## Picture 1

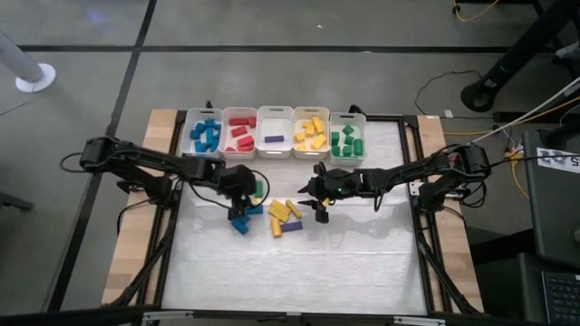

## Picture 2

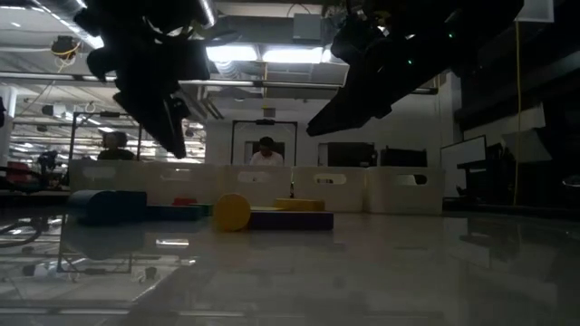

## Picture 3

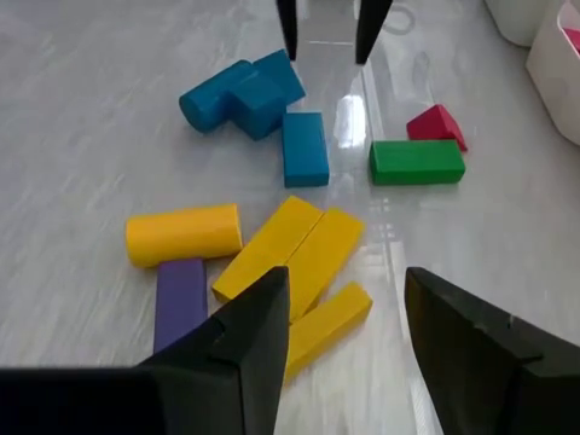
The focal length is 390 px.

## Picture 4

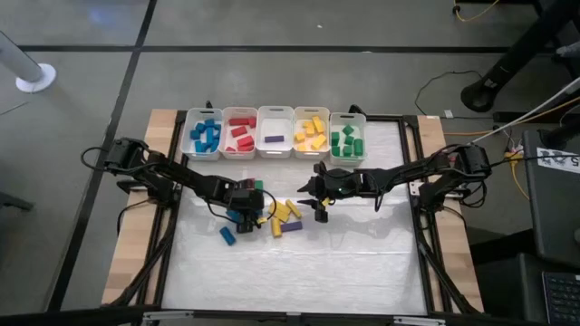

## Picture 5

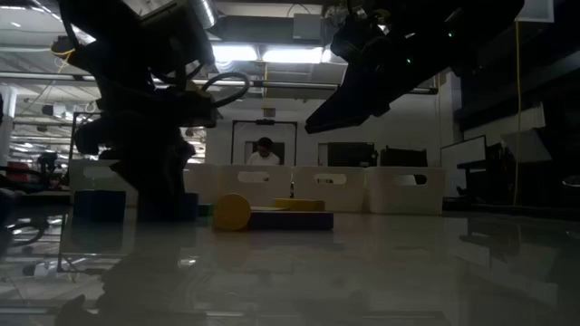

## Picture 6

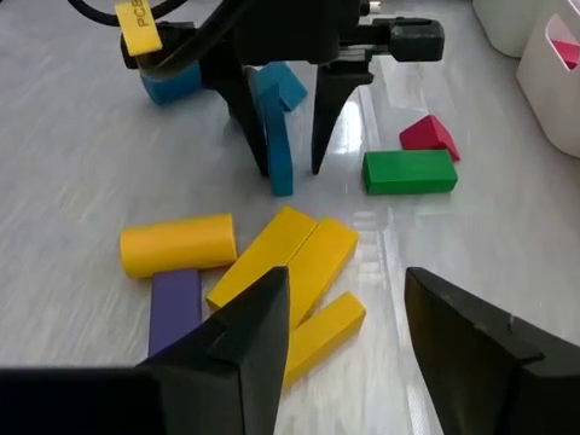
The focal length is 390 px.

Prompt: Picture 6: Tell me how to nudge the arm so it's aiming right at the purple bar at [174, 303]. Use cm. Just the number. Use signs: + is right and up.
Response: -8.2, -6.0

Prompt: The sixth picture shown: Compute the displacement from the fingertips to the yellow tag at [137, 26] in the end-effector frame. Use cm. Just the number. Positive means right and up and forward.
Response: -8.8, +7.5, +9.9

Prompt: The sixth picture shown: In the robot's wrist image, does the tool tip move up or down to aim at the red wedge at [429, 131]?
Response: up

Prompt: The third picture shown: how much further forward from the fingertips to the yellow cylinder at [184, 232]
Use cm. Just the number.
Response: 10.1

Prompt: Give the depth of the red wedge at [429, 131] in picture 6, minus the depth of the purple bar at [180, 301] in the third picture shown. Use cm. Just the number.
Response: 8.5

